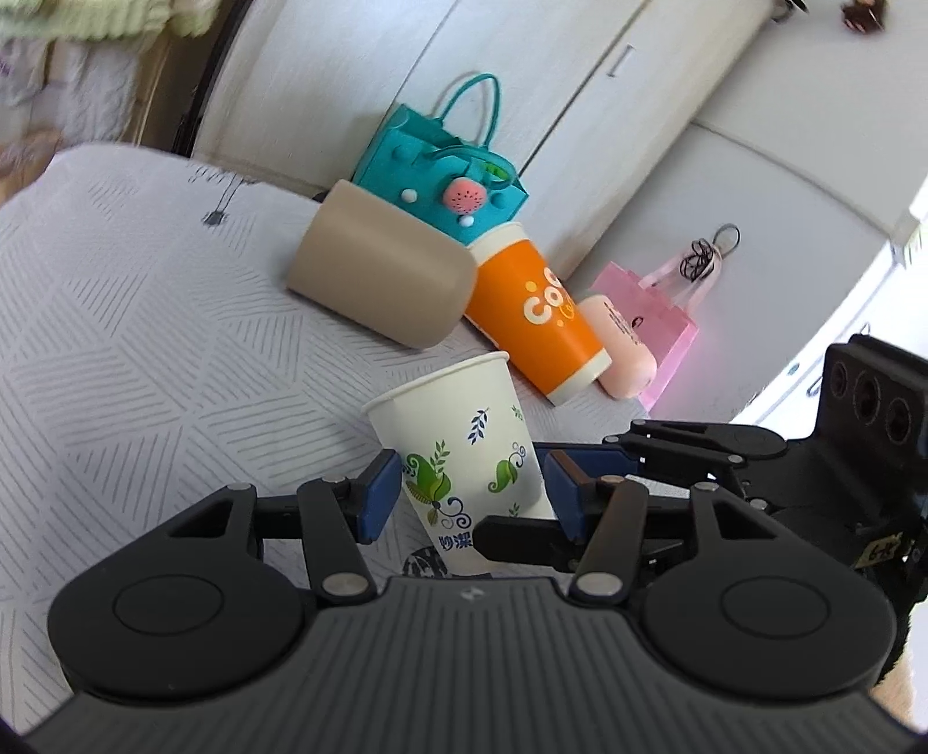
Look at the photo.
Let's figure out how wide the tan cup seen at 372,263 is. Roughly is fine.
71 mm
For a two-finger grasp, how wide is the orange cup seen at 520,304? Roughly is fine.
68 mm
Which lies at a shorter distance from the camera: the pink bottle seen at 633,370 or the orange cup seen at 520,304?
The orange cup
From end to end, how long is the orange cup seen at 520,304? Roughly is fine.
137 mm
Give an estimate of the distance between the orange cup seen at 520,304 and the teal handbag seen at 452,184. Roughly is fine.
464 mm
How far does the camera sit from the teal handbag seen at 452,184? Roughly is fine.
695 mm
